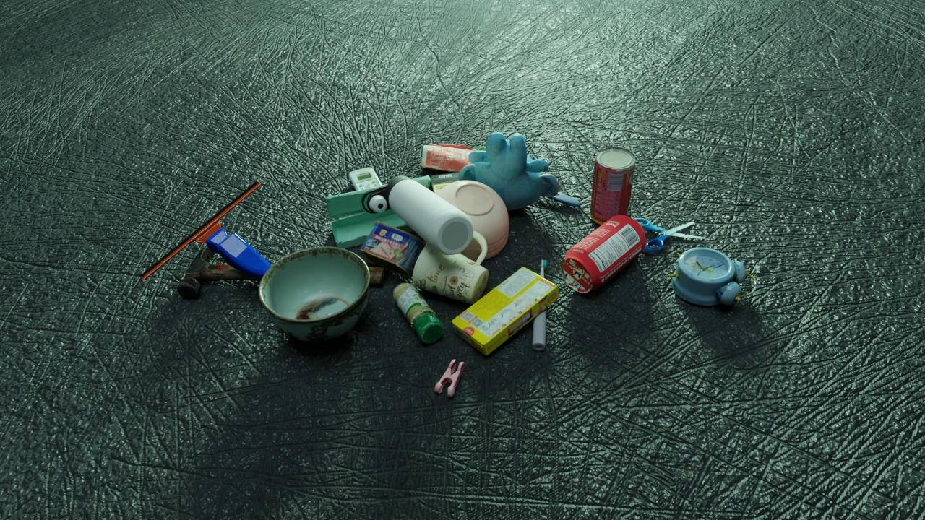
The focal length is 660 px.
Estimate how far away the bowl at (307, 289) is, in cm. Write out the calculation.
Opposite edges: (258, 292), (368, 292)
Physical size ≈ 16.3 cm
Size in pixels = 368 − 258 = 110 px
Depth = focal length × physical size ÷ size in pixels = 660 × 16.3 ÷ 110 = 97.8 cm
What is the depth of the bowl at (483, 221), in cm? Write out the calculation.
Opposite edges: (448, 183), (500, 251)
Physical size ≈ 14.5 cm
Size in pixels = √((500 − 448)² + (251 − 183)²) = 86 px
Depth = focal length × physical size ÷ size in pixels = 660 × 14.5 ÷ 86 = 111.3 cm
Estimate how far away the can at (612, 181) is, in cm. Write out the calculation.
Opposite edges: (609, 147), (601, 224)
Physical size ≈ 13.1 cm
Size in pixels = √((609 − 601)² + (224 − 147)²) = 77 px
Depth = focal length × physical size ÷ size in pixels = 660 × 13.1 ÷ 77 = 112.3 cm
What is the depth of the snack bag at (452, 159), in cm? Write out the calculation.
Opposite edges: (423, 146), (483, 149)
Physical size ≈ 11.8 cm
Size in pixels = √((483 − 423)² + (149 − 146)²) = 60 px
Depth = focal length × physical size ÷ size in pixels = 660 × 11.8 ÷ 60 = 129.8 cm
